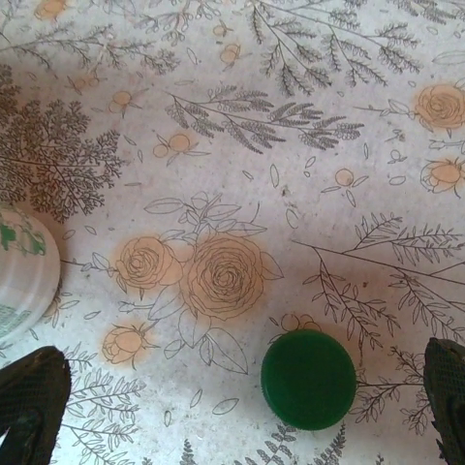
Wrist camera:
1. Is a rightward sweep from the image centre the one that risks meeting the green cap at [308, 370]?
yes
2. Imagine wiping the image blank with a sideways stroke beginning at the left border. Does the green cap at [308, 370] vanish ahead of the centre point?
no
